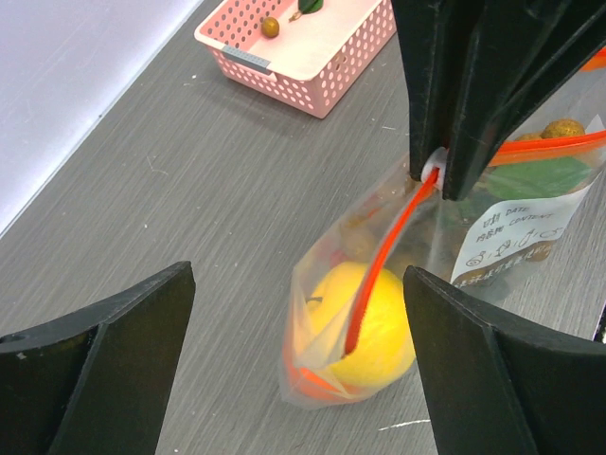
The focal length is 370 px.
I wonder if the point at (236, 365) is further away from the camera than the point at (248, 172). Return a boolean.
False
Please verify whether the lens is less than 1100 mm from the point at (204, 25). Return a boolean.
True
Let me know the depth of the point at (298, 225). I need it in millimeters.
435
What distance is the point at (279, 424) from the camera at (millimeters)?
351
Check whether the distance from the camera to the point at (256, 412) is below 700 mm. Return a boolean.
True
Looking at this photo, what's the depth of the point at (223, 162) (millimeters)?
500
